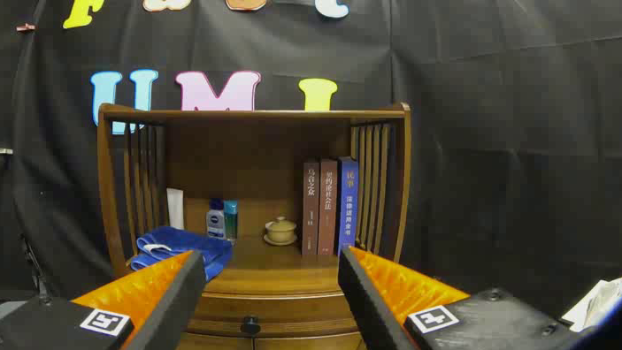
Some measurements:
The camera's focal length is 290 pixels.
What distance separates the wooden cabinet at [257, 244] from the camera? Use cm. 75.0
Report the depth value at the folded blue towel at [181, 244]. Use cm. 56.6
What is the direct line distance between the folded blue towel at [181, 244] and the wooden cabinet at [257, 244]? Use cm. 22.8
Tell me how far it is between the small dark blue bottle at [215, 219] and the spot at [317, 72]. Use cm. 82.0
